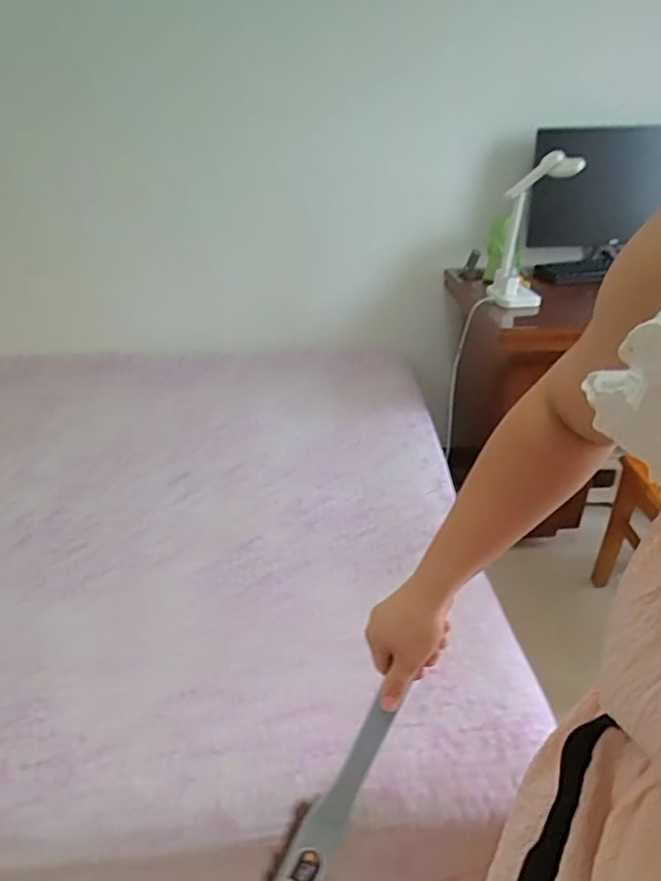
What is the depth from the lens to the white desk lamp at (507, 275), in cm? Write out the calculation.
Edge pixels: (557, 149), (505, 309)
Actual size across the view ~ 41.9 cm
Size in pixels = sqrt((557 - 505)**2 + (309 - 149)**2) = 168 px
Focal length ~ 590 px
Depth = focal length * actual size / size in pixels = 590 * 41.9 / 168 = 147.1 cm
